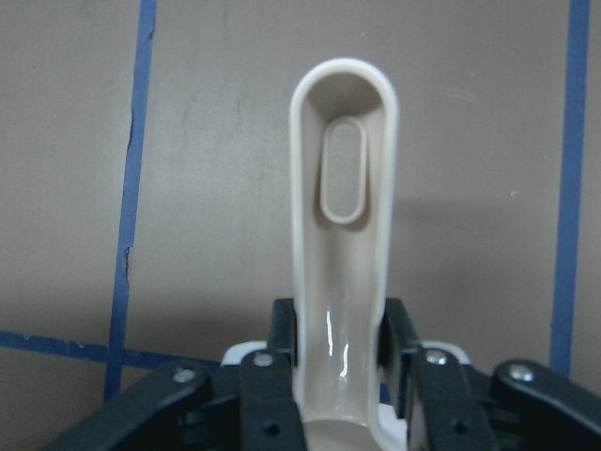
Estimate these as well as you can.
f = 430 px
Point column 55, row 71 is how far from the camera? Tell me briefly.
It's roughly 0.278 meters from the lens.
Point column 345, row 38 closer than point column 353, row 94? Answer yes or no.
No.
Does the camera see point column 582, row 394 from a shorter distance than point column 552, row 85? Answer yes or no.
Yes.
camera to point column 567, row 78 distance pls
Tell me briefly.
Looks like 0.225 meters.
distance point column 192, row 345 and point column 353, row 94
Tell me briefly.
About 0.165 meters.
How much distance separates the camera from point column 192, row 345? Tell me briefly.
About 0.241 meters from the camera.
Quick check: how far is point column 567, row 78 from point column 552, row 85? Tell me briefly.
0.008 meters or so.
